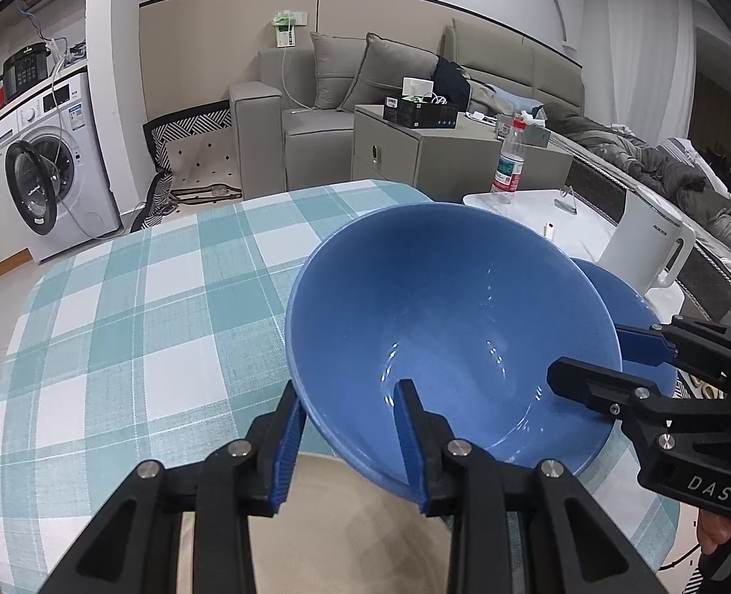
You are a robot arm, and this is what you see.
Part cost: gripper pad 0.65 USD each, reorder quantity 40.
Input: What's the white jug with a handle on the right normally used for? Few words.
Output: Holding and pouring liquids
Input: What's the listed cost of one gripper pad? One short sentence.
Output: Each gripper pad costs 0.65 USD.
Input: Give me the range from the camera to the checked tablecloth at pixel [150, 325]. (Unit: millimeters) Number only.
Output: 267
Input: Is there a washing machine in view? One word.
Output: Yes
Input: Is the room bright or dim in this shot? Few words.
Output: Bright, evenly lit
